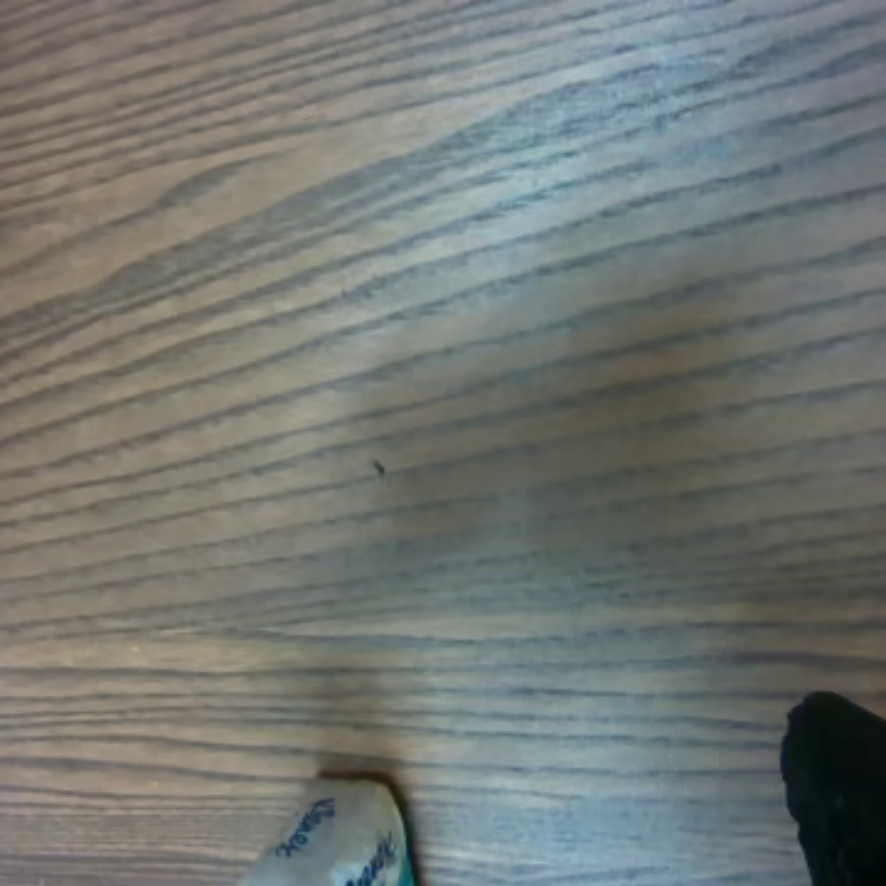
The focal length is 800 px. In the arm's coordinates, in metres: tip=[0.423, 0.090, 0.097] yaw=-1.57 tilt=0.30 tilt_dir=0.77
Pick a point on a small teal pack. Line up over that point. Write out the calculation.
Small teal pack: pixel (340, 847)
Where the gripper would land: (500, 496)
Gap right in the picture ≈ -0.033 m
Gap up in the picture ≈ -0.083 m
Picture right, in the arm's axes = (cos(yaw), sin(yaw)) = (cos(-1.57), sin(-1.57)) = (0.001, -1.000)
Picture up, in the arm's axes = (-sin(yaw), cos(yaw)) = (1.000, 0.001)
Move = gap right × picture right + gap up × picture up = -0.033 × (0.001, -1.000) + (-0.083) × (1.000, 0.001) = (-0.083, 0.033) m
New position = tip + move = (0.423, 0.090) + (-0.083, 0.033) = (0.340, 0.123) m
Length of the move = √((-0.083)² + 0.033²) = 0.089 m
Already lined up (within 0.02 m)? 0.089 ≥ 0.02, so no
